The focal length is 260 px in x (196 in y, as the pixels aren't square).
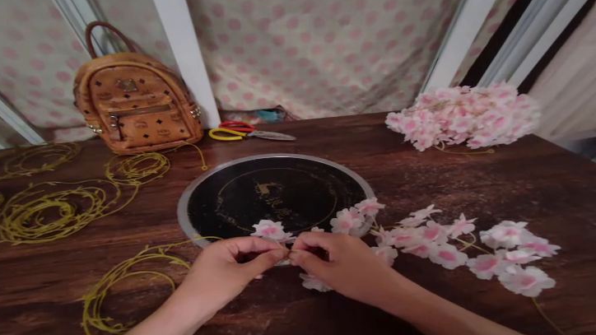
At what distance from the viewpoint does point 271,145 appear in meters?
0.580

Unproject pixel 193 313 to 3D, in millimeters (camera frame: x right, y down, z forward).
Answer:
(-88, 162, 183)

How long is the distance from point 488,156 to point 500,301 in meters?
0.382

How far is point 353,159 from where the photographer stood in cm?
52.7

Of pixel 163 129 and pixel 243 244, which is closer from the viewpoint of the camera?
pixel 243 244

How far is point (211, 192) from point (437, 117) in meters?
0.485

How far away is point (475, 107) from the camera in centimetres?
53.8

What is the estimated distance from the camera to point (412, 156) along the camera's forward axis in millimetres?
538

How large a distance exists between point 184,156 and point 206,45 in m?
0.360

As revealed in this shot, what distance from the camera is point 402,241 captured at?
0.963ft

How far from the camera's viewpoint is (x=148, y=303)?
0.814 ft

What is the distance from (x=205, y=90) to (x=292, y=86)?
259mm

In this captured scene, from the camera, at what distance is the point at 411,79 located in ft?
2.755

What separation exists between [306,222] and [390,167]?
236mm

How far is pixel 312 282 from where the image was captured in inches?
9.97

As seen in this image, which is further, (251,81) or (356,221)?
(251,81)

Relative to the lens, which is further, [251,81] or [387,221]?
[251,81]

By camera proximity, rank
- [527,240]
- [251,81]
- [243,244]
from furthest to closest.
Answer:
[251,81] > [527,240] > [243,244]

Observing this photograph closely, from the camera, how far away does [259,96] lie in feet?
2.395

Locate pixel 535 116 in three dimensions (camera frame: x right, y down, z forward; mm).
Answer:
(449, -120, 559)

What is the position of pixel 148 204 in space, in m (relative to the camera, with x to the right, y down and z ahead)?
(-0.245, 0.080, 0.396)

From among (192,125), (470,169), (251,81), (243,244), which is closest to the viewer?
(243,244)

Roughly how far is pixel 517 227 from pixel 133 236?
50.0 cm
